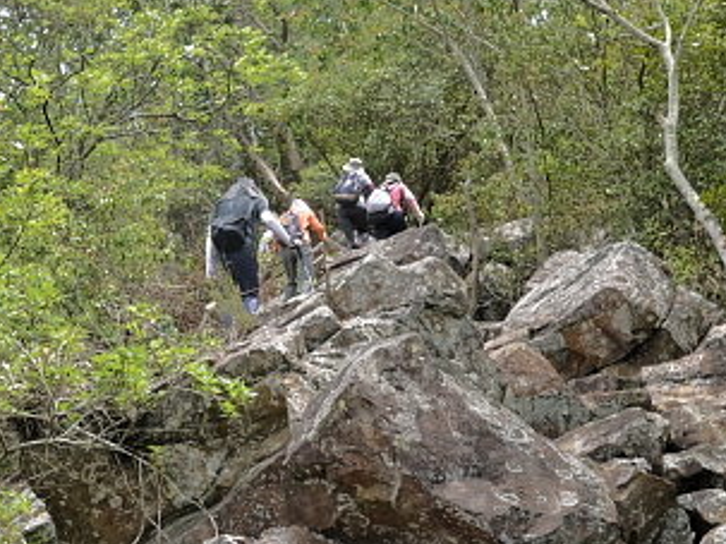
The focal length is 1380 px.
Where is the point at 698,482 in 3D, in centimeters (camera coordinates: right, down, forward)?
(219, 139, 933)

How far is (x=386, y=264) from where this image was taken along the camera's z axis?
16032 mm

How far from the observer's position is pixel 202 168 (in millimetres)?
17703

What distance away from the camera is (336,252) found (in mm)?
21183

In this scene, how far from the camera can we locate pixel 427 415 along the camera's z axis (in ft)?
25.5

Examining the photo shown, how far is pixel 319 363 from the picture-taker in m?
11.0

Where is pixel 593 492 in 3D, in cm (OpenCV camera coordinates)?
(123, 119, 759)

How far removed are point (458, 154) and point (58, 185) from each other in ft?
55.1

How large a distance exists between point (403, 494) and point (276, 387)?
171 centimetres

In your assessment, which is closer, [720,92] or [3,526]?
[3,526]

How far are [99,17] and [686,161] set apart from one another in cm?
824

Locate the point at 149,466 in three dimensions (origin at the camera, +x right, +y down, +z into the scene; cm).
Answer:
(-137, 125, 878)

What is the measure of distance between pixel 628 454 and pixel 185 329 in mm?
10691

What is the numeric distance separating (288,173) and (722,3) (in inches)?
516

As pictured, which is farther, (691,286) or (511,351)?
(691,286)

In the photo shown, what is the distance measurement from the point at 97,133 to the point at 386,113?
1500 cm

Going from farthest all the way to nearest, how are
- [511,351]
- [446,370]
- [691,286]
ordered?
1. [691,286]
2. [511,351]
3. [446,370]

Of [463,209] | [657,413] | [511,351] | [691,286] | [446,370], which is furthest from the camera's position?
[463,209]

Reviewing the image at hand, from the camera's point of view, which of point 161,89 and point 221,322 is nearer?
point 161,89

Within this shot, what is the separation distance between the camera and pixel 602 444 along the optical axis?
9.64m

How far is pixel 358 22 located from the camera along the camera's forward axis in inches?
1049

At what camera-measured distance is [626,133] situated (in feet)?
63.8

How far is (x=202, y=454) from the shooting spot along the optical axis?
8.75m
